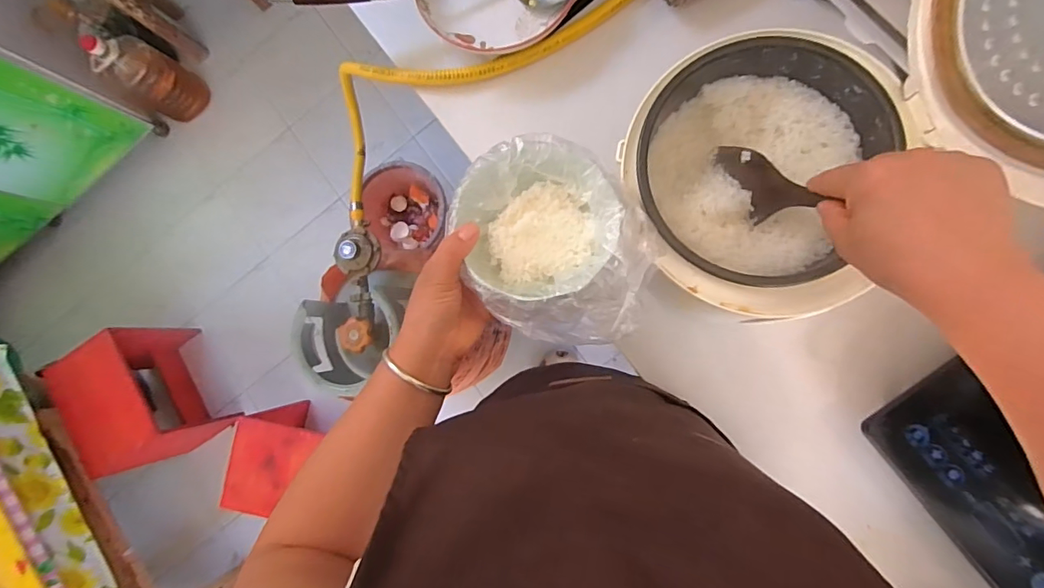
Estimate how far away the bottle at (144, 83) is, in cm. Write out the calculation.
Opposite edges: (80, 35), (203, 111)
True size: about 43.1 cm
Apparent size = sqrt((203 - 80)^2 + (111 - 35)^2) = 145 px
Focal length: about 490 px
Depth = focal length * true size / apparent size = 490 * 43.1 / 145 = 145.6 cm
